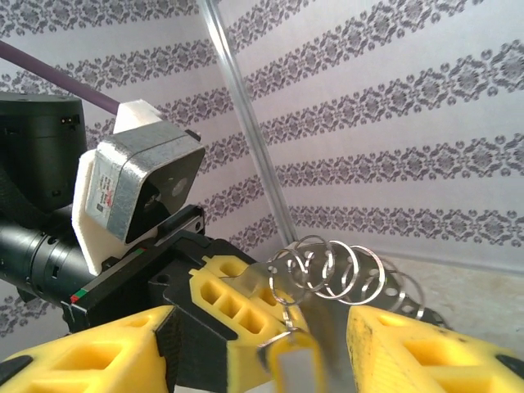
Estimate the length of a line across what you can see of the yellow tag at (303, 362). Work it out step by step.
Actual size ≈ 2.4 cm
Opposite edges: (268, 366), (322, 360)
Size in pixels = sqrt((322 - 268)^2 + (366 - 360)^2) = 54 px
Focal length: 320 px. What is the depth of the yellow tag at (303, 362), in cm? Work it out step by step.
Distance = focal length * actual size / size in pixels = 320 * 2.4 / 54 = 14.2 cm
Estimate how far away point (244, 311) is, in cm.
14.8
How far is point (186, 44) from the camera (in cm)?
85.0
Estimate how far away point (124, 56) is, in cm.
75.9
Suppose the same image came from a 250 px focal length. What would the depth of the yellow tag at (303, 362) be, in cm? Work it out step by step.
Distance = focal length * actual size / size in pixels = 250 * 2.4 / 54 = 11.1 cm
